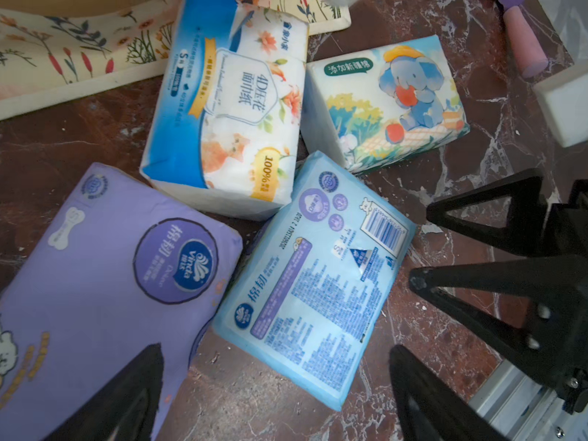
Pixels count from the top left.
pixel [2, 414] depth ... 10 centimetres
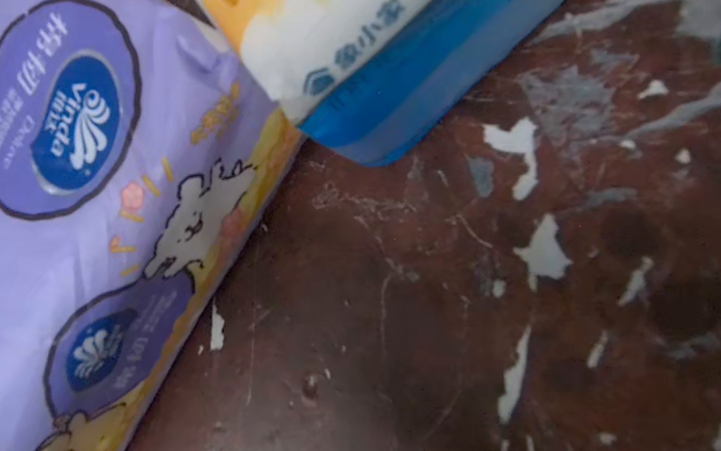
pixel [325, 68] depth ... 9 centimetres
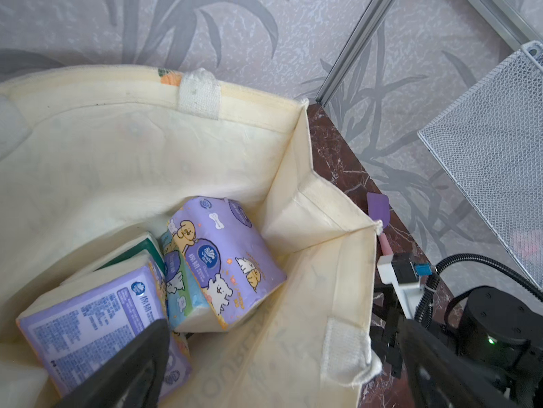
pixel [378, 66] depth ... 55 centimetres
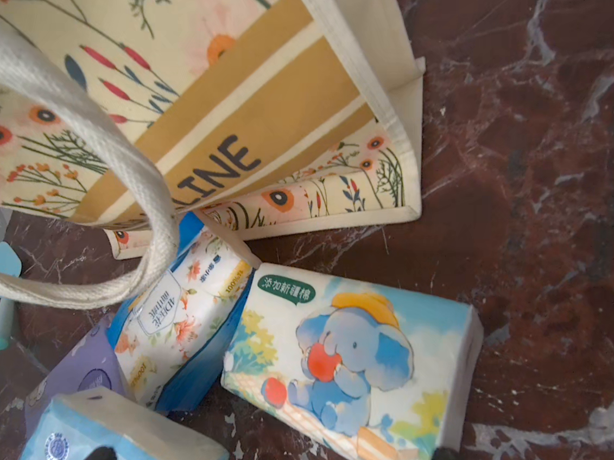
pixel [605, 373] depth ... 21 centimetres
